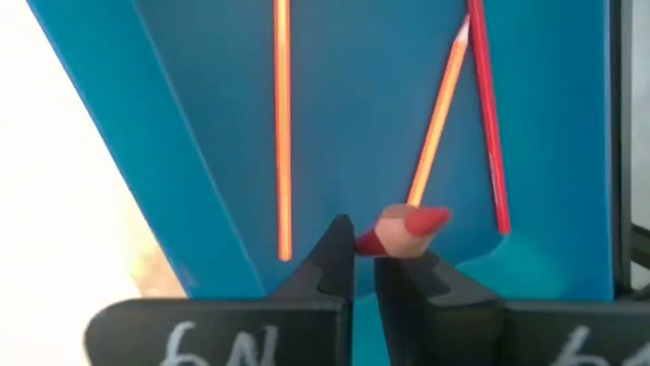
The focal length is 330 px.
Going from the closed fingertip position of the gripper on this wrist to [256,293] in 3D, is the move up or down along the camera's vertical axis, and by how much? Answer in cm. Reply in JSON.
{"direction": "down", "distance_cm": 4.8}

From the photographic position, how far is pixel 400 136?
0.624 feet

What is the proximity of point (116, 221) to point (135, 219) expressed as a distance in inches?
0.42

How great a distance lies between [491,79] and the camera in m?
0.18

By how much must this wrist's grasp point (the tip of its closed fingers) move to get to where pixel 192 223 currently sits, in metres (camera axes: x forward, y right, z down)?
(0.039, -0.070, 0.000)

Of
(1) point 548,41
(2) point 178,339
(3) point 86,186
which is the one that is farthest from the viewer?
(3) point 86,186

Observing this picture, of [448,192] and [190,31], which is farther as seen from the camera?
[448,192]

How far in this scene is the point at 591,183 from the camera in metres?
0.15

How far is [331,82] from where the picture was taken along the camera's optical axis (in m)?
0.18

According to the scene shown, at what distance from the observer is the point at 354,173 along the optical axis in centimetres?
19.4

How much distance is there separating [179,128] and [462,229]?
18.1 centimetres

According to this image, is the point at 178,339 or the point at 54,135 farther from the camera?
the point at 54,135

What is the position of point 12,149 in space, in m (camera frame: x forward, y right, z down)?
(0.166, -0.160, -0.017)

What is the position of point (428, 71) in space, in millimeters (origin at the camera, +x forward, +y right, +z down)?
(181, 58, -61)

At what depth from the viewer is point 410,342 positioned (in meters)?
0.06

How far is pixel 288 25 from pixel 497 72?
0.12 m

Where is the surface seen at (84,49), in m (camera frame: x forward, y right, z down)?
(0.108, -0.080, -0.044)

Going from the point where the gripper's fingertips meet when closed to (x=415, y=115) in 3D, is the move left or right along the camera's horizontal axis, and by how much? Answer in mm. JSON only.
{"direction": "right", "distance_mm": 42}

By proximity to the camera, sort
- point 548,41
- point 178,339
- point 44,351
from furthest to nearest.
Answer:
point 44,351
point 548,41
point 178,339

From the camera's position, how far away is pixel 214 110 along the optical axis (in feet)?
0.56

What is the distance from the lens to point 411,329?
0.204ft

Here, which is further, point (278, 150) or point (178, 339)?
point (278, 150)

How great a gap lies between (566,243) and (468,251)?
2.22 inches

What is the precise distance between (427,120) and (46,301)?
25.0 centimetres

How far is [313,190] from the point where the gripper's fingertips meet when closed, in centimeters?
8.7

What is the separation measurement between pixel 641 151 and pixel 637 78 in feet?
0.15

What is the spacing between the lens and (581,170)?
0.507ft
